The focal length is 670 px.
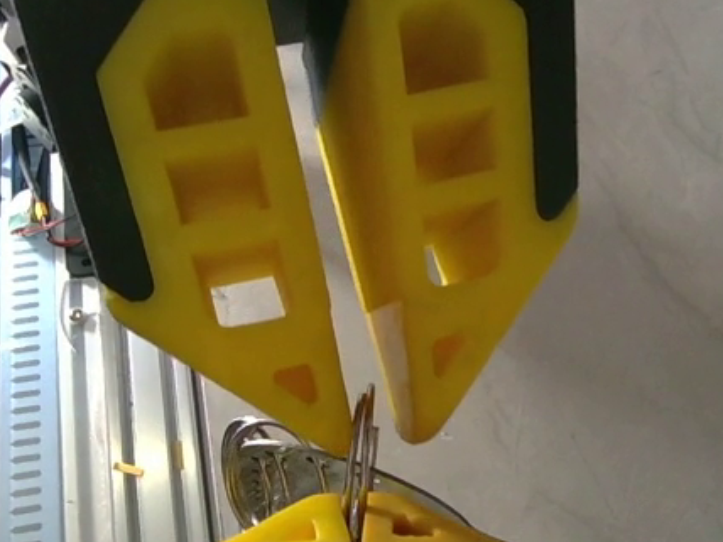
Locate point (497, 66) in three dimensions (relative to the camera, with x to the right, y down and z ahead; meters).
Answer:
(0.017, -0.025, 0.083)

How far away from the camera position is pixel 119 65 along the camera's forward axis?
74 millimetres

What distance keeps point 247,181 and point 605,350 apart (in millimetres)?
475

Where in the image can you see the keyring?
[360,444]

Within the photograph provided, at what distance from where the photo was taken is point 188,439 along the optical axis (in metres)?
0.45

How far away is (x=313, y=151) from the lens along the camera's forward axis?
550 millimetres

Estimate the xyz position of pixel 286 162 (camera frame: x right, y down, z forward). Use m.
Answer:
(-0.009, -0.013, 0.081)

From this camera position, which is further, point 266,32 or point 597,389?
point 597,389

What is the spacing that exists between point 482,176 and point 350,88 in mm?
23

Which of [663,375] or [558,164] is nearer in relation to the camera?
[558,164]

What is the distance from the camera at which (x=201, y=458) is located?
443 mm

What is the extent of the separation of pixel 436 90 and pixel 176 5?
32mm

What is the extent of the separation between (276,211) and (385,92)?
2.0cm

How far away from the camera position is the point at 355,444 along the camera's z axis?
91mm

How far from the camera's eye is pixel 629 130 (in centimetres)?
59.6

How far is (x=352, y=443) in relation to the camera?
91 mm

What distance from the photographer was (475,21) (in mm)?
81

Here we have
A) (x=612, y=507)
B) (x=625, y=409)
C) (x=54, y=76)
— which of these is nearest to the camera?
(x=54, y=76)
